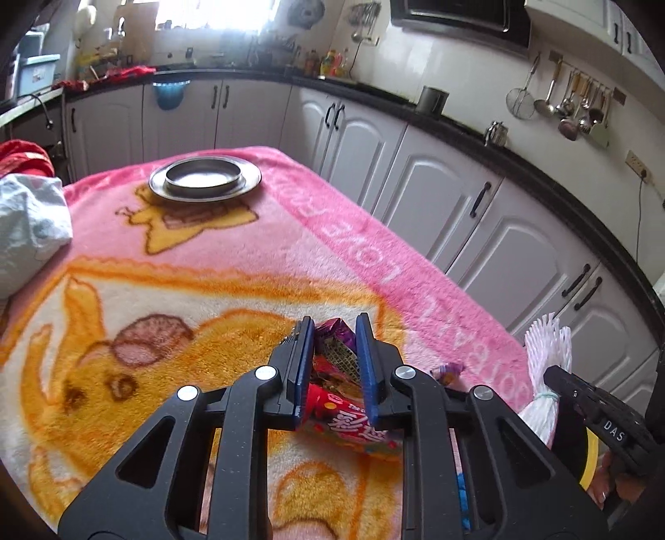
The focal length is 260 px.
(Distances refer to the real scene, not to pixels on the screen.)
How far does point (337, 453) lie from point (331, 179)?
3.886ft

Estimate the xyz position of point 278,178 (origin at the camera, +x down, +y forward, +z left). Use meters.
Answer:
(-0.161, 0.454, 0.102)

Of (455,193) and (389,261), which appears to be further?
(455,193)

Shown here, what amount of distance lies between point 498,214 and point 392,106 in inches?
21.12

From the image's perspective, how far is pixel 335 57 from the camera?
132.3 centimetres

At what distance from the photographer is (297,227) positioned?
0.350 metres

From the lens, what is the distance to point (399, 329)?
10.35 inches

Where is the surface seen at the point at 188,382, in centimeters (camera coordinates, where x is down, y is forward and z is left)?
(9.1, 16.0, 11.1)

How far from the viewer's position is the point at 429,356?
9.60 inches

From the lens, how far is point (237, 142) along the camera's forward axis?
1.263 metres

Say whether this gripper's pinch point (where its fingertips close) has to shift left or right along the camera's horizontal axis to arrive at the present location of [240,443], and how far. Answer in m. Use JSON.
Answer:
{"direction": "left", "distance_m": 0.021}

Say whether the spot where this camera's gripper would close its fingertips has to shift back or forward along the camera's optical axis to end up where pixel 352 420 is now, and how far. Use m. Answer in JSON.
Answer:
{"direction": "forward", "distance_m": 0.020}

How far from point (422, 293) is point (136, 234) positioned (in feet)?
1.230

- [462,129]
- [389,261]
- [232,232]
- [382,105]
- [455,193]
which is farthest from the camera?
[462,129]

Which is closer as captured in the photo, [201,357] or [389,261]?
[201,357]

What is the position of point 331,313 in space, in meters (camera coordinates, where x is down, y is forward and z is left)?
(0.049, 0.255, 0.001)

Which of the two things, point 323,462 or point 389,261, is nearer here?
point 323,462

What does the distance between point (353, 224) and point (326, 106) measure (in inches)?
38.38

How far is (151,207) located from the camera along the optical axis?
29.9 centimetres

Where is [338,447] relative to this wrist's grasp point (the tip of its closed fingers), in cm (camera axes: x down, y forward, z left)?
(10.3, 2.7, -0.5)

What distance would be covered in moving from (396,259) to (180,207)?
0.321m

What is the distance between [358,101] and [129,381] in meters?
1.119

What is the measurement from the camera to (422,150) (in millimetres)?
783

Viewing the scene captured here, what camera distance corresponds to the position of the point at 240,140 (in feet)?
4.161

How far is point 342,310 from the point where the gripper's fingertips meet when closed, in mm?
132

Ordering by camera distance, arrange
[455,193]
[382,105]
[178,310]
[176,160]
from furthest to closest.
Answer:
1. [382,105]
2. [455,193]
3. [176,160]
4. [178,310]

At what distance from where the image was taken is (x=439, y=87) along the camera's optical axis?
1096 millimetres
